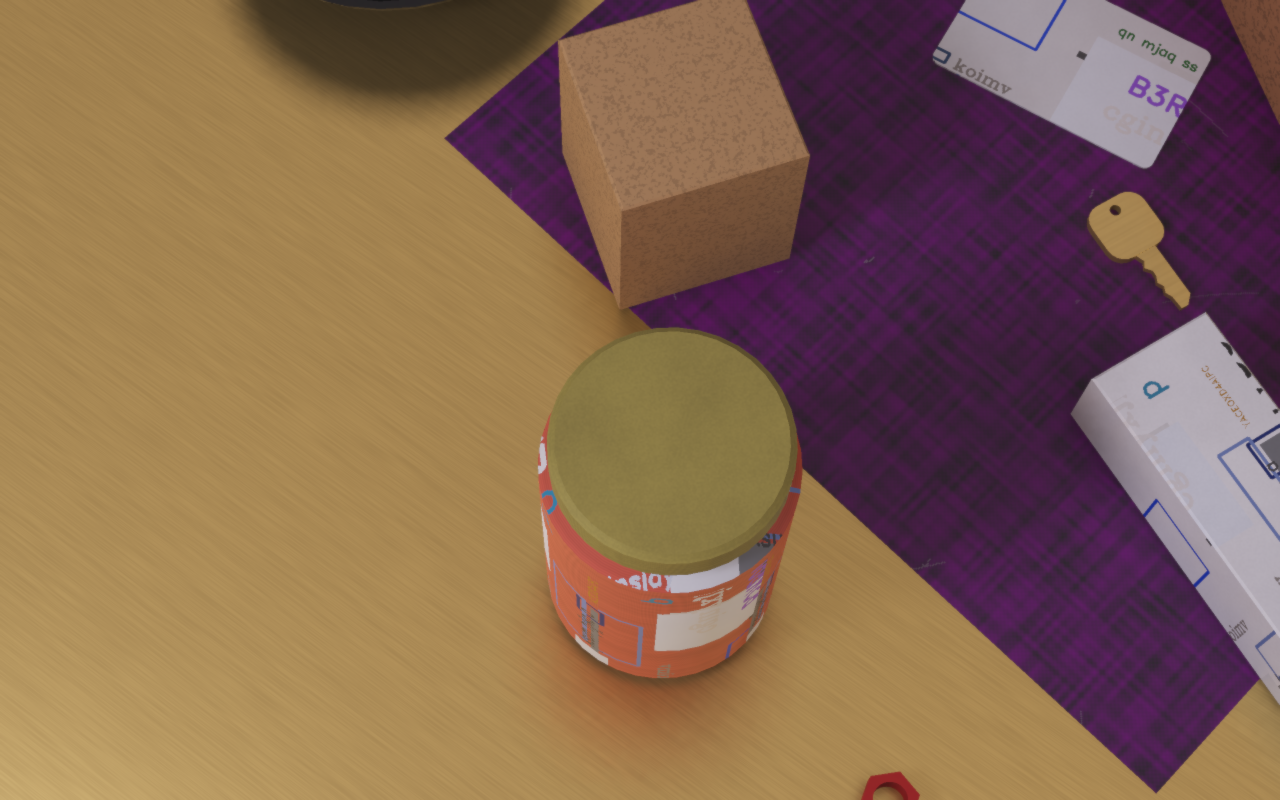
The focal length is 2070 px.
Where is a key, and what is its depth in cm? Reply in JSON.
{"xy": [1136, 241], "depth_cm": 70.9}
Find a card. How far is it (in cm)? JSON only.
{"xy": [1078, 68], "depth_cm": 73.5}
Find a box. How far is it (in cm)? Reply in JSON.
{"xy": [680, 148], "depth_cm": 63.6}
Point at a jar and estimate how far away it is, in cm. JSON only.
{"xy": [667, 499], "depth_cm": 54.5}
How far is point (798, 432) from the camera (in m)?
0.686
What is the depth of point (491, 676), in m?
0.655
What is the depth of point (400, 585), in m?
0.665
